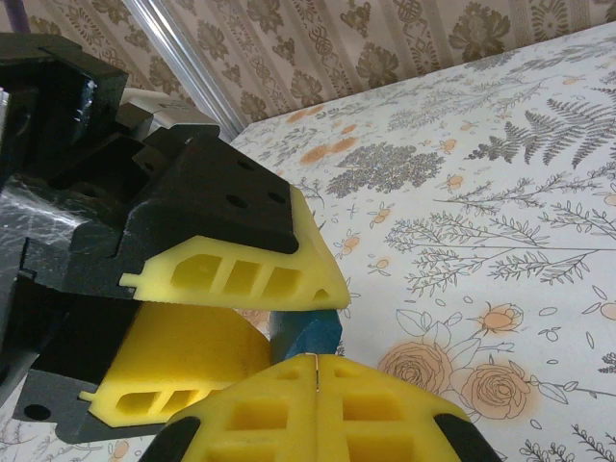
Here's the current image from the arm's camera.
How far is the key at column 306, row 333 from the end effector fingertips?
1.7 cm
